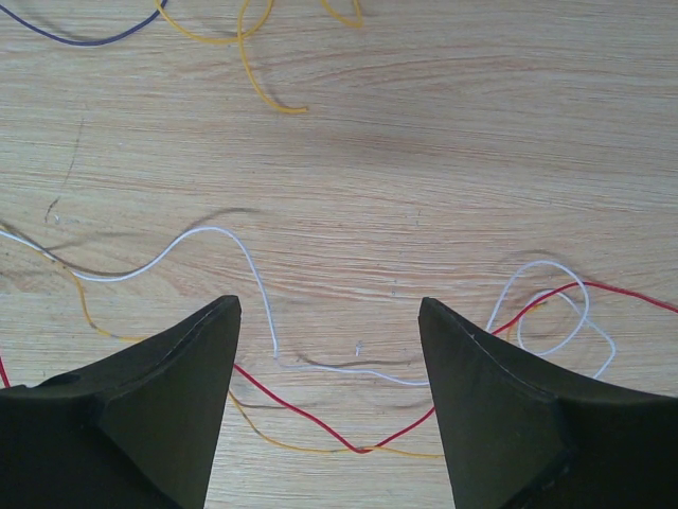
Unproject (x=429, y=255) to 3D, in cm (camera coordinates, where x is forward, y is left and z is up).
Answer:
(24.5, -5.2, 0.1)

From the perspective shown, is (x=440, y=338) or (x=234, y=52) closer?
(x=440, y=338)

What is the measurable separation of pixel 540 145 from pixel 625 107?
0.054m

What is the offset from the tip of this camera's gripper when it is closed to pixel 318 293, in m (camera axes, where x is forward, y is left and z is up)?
(0.096, 0.008, -0.003)

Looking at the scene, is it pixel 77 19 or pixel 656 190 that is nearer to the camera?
pixel 77 19

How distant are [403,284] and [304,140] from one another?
0.101 meters

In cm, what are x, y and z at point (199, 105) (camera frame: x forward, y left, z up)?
(22.9, 7.9, 8.4)

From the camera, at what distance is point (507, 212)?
24.3 cm

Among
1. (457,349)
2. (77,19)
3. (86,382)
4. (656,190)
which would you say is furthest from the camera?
(656,190)

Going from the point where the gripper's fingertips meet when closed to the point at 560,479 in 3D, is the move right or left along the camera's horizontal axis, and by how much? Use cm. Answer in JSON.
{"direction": "right", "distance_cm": 3.9}

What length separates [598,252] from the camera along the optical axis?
249 mm

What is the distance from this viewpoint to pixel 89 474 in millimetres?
61

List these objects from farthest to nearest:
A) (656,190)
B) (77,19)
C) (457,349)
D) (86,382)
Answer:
(656,190) → (77,19) → (457,349) → (86,382)

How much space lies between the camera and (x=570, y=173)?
0.793 ft

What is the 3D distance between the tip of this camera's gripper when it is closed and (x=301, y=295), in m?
0.098

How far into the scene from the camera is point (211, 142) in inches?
9.13

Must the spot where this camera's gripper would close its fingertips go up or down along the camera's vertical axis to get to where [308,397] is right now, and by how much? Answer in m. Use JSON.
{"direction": "down", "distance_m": 0.067}

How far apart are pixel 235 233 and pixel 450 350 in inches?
6.34

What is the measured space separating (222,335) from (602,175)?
0.235 meters

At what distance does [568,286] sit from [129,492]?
24.9cm

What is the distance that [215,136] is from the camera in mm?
232

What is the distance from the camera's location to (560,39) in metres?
0.232

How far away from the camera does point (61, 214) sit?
0.234 metres

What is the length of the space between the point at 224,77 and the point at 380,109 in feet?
0.290

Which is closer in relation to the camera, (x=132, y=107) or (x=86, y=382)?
(x=86, y=382)

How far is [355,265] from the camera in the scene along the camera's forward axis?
0.244 metres

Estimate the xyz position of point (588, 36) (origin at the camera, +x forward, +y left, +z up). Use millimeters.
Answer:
(232, -139, 124)
